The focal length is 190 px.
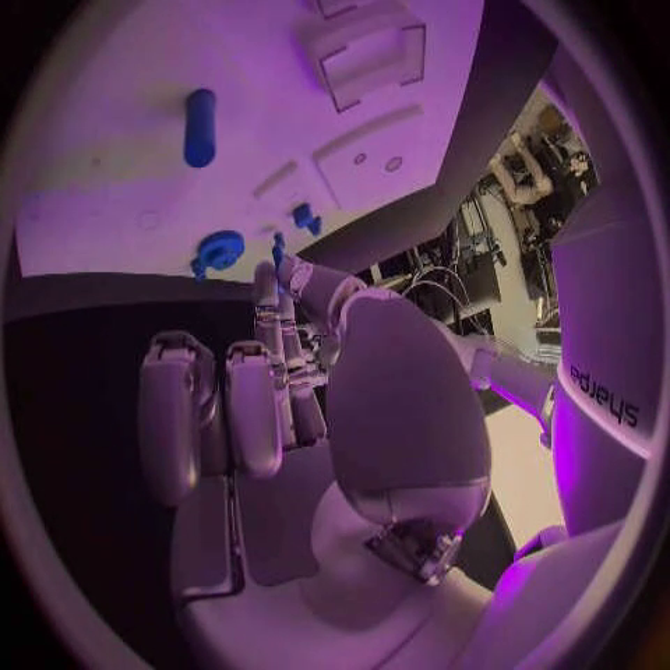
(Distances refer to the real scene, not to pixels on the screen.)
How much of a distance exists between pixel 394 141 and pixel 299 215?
124 millimetres

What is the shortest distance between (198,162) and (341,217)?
0.24 meters

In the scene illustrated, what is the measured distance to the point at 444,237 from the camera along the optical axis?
61.8cm

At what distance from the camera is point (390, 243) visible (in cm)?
49.1

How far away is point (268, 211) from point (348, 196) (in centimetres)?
10.3

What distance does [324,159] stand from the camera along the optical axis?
15.1 cm

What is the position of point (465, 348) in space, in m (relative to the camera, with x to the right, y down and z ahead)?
(0.367, 0.029, 0.433)

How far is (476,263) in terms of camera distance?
1.18 metres

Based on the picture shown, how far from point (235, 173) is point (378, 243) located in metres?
0.40

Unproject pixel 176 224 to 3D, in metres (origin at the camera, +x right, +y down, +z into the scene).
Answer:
(-0.154, -0.089, 0.138)

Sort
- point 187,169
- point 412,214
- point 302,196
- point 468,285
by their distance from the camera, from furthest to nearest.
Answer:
point 468,285 > point 412,214 > point 302,196 > point 187,169

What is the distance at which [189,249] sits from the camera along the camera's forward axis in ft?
0.59

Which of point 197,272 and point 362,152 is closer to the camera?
point 362,152

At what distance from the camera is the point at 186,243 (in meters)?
0.17

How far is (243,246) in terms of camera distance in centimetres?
21.9

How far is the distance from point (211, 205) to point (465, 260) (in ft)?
5.46

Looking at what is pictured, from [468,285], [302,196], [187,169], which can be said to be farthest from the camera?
[468,285]

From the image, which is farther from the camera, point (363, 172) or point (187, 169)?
point (363, 172)

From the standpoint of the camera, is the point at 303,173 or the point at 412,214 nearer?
the point at 303,173

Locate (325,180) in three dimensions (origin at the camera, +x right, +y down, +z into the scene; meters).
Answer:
(-0.005, -0.135, 0.180)

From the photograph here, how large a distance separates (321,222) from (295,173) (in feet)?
0.35

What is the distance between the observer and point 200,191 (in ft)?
0.41

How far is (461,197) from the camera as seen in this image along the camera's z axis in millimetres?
321
